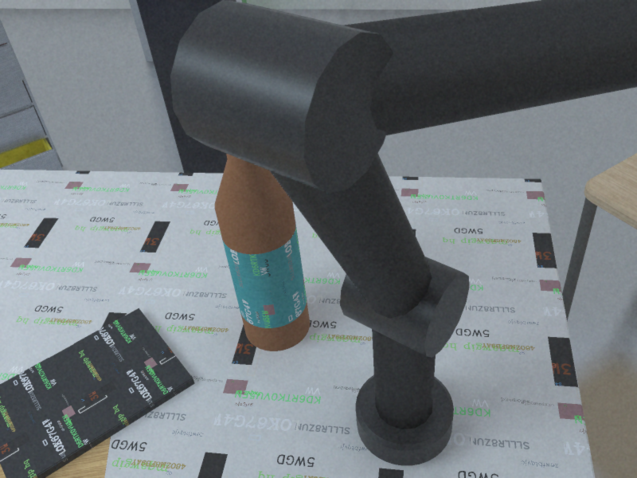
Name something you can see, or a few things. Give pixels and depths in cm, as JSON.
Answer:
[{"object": "bottle", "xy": [263, 255], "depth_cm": 62.5}]

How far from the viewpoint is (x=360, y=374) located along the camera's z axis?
0.691 meters

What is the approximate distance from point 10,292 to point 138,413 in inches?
11.36

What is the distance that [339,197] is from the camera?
332 mm

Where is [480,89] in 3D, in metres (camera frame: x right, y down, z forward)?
(0.078, -0.072, 0.310)

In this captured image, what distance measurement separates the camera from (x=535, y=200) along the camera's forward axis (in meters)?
0.878

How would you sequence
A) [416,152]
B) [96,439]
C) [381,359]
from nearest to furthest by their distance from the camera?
[381,359] → [96,439] → [416,152]

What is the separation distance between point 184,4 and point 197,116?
1.628 m

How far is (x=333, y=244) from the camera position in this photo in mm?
384

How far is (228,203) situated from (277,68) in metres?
0.348

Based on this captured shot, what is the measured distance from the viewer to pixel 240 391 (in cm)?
68.7

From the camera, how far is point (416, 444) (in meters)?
0.587

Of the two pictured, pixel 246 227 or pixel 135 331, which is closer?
pixel 246 227

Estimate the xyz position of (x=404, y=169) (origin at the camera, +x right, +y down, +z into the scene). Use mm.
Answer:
(303, -247, 2283)

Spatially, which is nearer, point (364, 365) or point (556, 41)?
point (556, 41)

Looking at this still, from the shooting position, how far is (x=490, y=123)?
2.450m

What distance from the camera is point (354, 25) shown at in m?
0.298

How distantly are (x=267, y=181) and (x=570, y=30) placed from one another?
326mm
